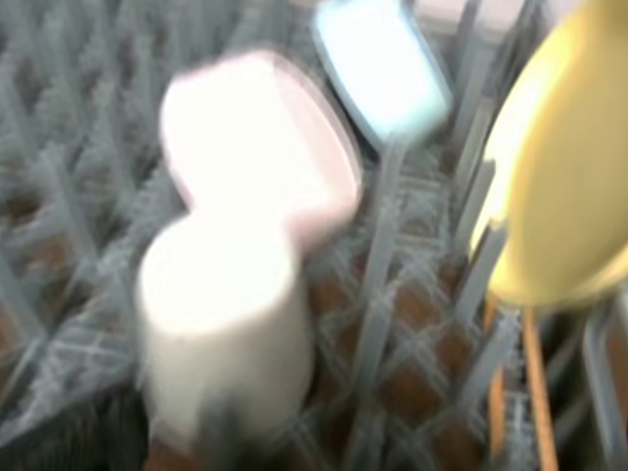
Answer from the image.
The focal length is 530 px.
how far to the light blue bowl at 380,59 from the fingertips
1) 165 millimetres
2) 259 millimetres

2) 259 millimetres

